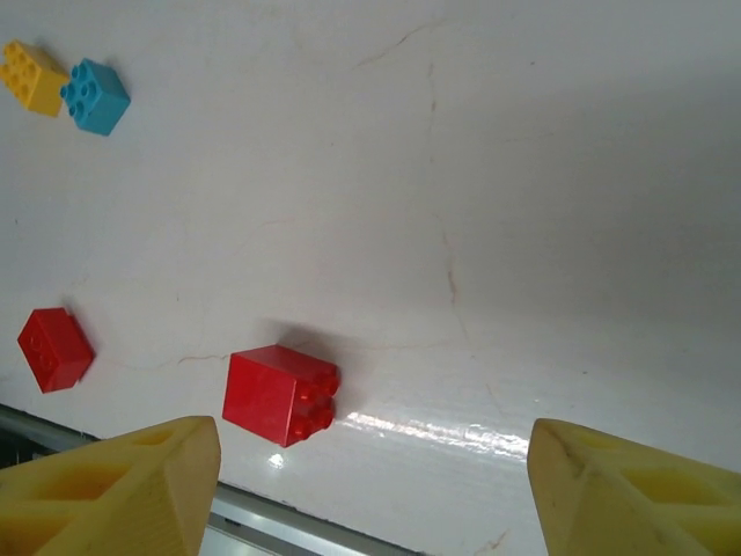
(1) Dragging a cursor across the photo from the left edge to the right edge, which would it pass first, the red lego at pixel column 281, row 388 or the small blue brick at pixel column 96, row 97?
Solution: the small blue brick
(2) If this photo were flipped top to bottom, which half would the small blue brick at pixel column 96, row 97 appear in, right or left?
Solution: left
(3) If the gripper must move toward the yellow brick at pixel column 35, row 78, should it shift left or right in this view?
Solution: left
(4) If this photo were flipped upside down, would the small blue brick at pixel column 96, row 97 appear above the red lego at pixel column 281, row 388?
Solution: no
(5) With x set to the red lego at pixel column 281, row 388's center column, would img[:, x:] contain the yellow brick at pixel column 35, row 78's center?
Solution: no
